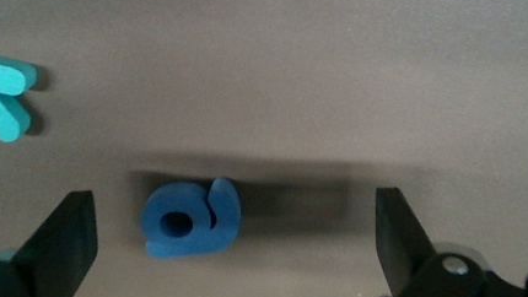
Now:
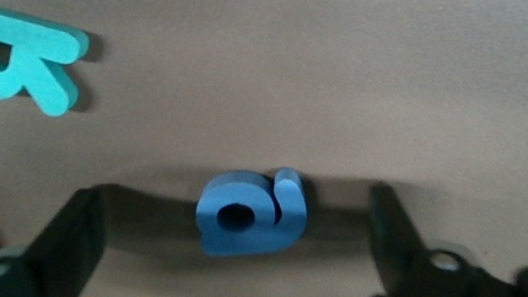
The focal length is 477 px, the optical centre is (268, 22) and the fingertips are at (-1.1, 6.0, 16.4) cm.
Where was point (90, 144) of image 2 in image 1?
[44, 163]
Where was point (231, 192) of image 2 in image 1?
[170, 202]
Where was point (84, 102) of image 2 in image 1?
[36, 126]
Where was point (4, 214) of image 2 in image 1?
out of view
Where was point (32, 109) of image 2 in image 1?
out of view
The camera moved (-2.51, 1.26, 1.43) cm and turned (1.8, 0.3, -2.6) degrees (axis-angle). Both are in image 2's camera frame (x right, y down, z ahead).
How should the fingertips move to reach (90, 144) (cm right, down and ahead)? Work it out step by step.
In image 1: (44, 163)
Lens distortion: small
Corrected for the turn = (44, 163) rotated by (-1.8, -0.3, 2.6) degrees = (32, 169)
Disparity in x = 32 − 90 = -58 px
Pixels from centre = 32 − 268 = -236 px
Depth = (focal length × move right − pixels from centre × move ahead) ÷ disparity = (477 × (-2.51) − (-236) × 1.43) ÷ (-58) = (-1197.27 − (-337.48)) ÷ (-58) = -859.79 ÷ (-58) = 14.8 cm
Right of the camera = (x − centre x) × depth ÷ focal length = (90 − 268) × 14.8 ÷ 477 = -5.5 cm
Down from the camera = (y − centre y) × depth ÷ focal length = (144 − 22) × 14.8 ÷ 477 = 3.8 cm
From the fingertips = (right, down, depth) − fingertips = (-5.5, 3.8, 14.8) − (-1.1, 6.0, 16.4) = (-4.4, -2.2, -1.6) cm
If I closed now, would that point be between the fingertips? no
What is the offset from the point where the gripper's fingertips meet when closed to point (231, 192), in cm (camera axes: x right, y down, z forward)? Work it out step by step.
In image 1: (170, 202)
Lens distortion: small
Corrected for the turn = (170, 202) rotated by (-1.8, -0.3, 2.6) degrees = (158, 215)
Disparity in x = 158 − 231 = -73 px
Pixels from centre = 158 − 268 = -110 px
Depth = (focal length × move right − pixels from centre × move ahead) ÷ disparity = (477 × (-2.51) − (-110) × 1.43) ÷ (-73) = (-1197.27 − (-157.3)) ÷ (-73) = -1039.97 ÷ (-73) = 14.2 cm
Right of the camera = (x − centre x) × depth ÷ focal length = (231 − 268) × 14.2 ÷ 477 = -1.1 cm
Down from the camera = (y − centre y) × depth ÷ focal length = (192 − 22) × 14.2 ÷ 477 = 5.1 cm
From the fingertips = (right, down, depth) − fingertips = (-1.1, 5.1, 14.2) − (-1.1, 6.0, 16.4) = (0.0, -0.9, -2.2) cm
If I closed now, would that point be between the fingertips? maybe
